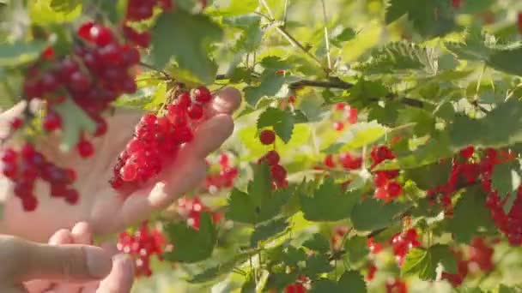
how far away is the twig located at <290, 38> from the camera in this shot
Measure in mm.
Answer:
948 millimetres
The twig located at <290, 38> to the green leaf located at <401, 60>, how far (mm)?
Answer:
88 millimetres
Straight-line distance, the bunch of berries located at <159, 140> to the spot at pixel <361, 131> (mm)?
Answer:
201 millimetres
